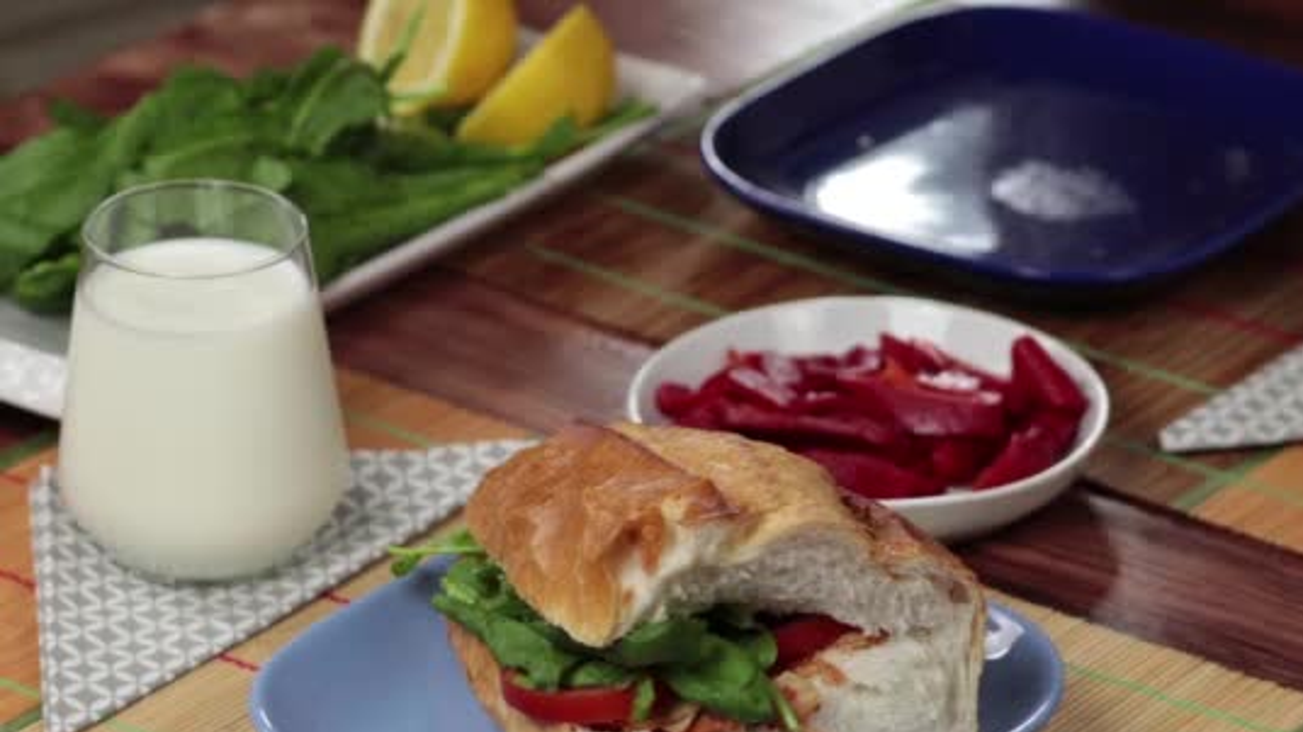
Operator: How long is the second glass of milk at pixel (x=200, y=383) from one end to the other? (in inches)
Robot: 4.1
Operator: width of the second glass of milk at pixel (x=200, y=383)? (in inches)
Robot: 2.8
Operator: how long is the white bowl actually, not in the image
(in inches)
Robot: 5.1
